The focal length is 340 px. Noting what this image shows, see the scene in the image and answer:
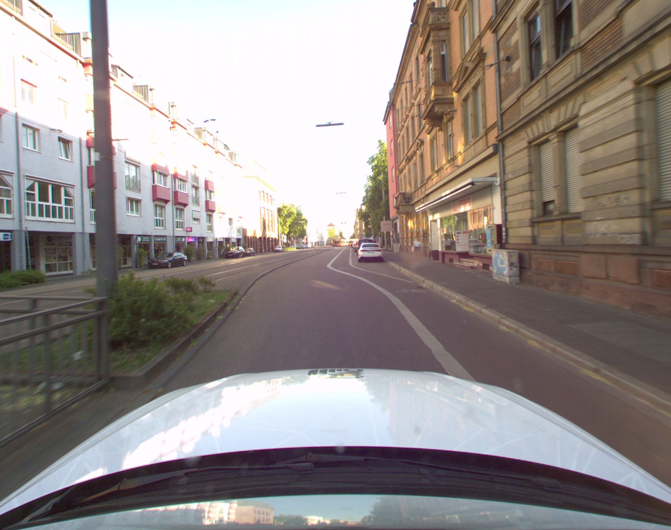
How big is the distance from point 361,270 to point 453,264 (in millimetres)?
4904

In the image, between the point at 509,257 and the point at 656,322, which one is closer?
the point at 656,322

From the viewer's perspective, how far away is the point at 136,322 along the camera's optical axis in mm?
4879

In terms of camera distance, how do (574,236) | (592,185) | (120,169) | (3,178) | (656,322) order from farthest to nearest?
(120,169) > (3,178) > (574,236) > (592,185) > (656,322)

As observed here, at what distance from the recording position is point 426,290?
11.2m

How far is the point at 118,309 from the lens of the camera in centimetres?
400

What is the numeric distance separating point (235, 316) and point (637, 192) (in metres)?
8.17

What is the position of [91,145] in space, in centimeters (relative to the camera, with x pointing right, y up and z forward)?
(-348, 168, 468)

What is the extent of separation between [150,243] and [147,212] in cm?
310

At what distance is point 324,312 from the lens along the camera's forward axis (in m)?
7.80

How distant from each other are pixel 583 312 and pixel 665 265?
143 centimetres

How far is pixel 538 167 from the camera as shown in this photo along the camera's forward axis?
973cm

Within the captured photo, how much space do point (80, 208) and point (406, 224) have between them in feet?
86.4

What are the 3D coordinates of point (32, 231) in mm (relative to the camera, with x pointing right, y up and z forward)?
(-18672, 2046, 20603)

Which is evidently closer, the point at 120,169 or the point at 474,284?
the point at 474,284

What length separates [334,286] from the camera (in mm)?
12434

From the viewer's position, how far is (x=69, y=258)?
26987 mm

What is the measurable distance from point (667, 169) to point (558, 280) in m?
3.33

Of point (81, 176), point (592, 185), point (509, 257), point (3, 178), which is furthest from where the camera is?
point (81, 176)

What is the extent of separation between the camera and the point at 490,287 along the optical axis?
998 centimetres

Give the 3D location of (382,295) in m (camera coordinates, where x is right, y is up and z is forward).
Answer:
(1.34, -0.87, 9.95)

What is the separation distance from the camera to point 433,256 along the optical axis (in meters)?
22.3

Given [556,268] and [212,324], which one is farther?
[556,268]
